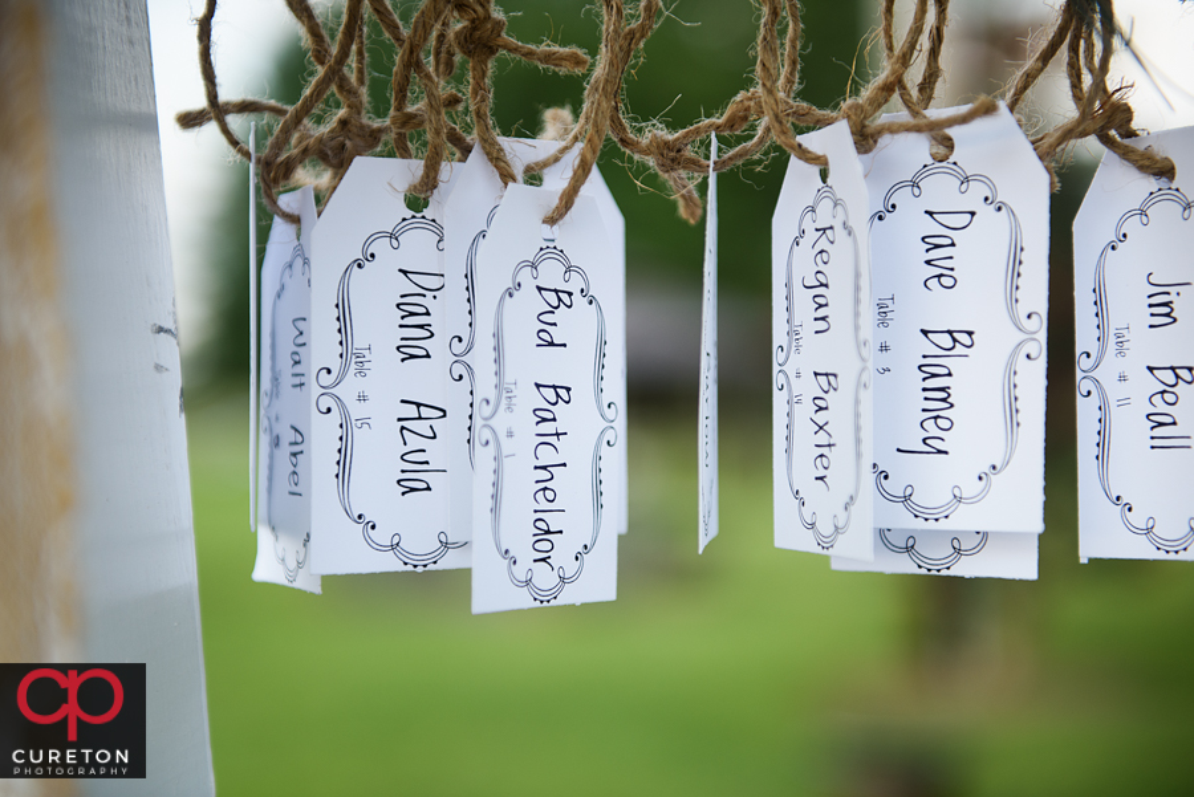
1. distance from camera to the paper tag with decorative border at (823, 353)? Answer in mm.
212 mm
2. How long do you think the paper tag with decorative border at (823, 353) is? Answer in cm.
9.4 cm
